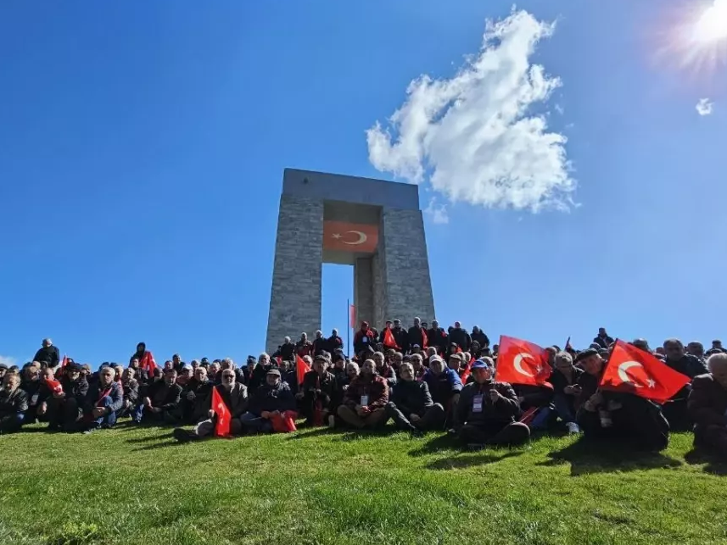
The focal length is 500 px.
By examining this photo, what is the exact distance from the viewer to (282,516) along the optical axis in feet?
11.6

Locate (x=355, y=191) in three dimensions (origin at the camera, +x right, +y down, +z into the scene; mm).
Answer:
(-433, -4135, 26050)

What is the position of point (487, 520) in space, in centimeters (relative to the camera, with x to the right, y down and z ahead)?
(85, 173, 346)

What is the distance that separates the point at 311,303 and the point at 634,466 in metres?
18.2

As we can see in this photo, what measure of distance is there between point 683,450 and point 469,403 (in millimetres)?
2498

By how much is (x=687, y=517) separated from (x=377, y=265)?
2366cm

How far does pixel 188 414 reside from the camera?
33.6 feet

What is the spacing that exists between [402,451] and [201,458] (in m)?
2.56

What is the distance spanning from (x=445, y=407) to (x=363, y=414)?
1.37m

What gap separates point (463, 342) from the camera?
16.3 meters

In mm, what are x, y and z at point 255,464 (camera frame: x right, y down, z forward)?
(-1252, 2238, 5691)

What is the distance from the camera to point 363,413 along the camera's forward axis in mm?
8091

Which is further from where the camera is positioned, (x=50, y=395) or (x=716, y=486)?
(x=50, y=395)

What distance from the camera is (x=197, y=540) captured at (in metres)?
3.13

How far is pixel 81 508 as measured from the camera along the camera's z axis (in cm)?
388

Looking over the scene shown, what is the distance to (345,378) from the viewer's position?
986 centimetres

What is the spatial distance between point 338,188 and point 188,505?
74.8 feet

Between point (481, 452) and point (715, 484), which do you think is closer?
point (715, 484)

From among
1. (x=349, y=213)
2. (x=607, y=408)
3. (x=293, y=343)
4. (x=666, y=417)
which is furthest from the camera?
(x=349, y=213)

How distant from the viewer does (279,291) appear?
22513mm

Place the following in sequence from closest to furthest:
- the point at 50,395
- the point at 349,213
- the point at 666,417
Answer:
the point at 666,417
the point at 50,395
the point at 349,213

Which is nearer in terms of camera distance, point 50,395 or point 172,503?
point 172,503

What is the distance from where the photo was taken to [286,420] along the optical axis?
8674 mm
